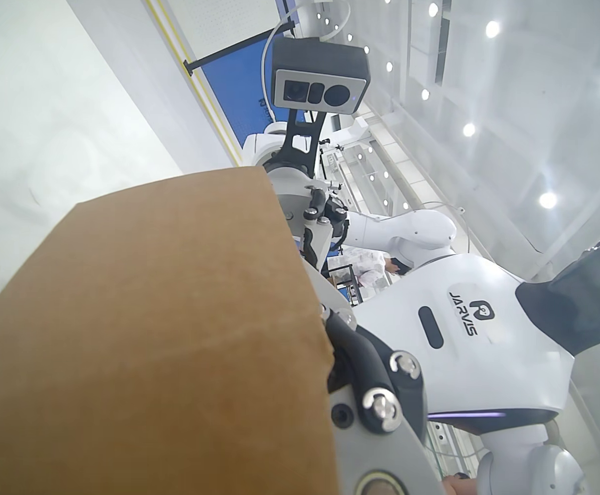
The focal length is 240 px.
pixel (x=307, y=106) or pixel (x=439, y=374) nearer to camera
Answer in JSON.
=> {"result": "pixel (x=307, y=106)"}
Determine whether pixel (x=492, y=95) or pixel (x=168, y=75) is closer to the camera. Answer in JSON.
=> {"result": "pixel (x=168, y=75)"}
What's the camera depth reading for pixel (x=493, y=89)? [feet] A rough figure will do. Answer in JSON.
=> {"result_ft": 12}
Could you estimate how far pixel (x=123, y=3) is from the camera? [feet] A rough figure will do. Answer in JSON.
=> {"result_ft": 5}
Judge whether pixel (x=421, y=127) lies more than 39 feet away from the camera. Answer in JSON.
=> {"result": false}
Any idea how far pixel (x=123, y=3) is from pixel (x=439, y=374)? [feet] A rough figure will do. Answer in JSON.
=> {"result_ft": 10}
